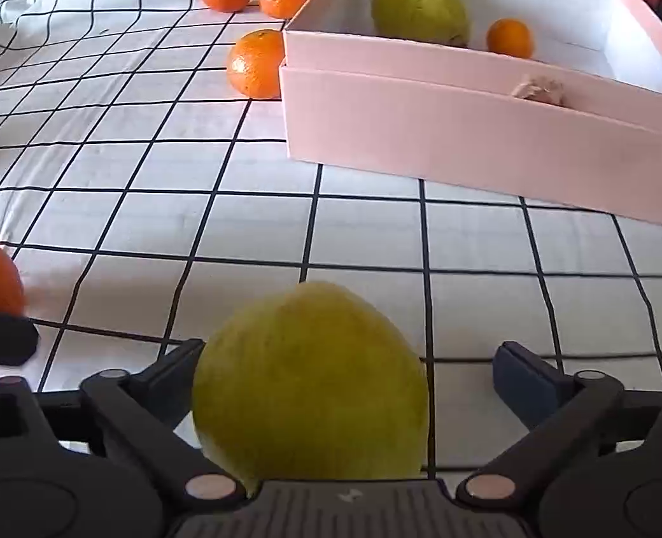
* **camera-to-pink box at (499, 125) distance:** 181 millimetres
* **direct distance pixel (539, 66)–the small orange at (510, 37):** 130 millimetres
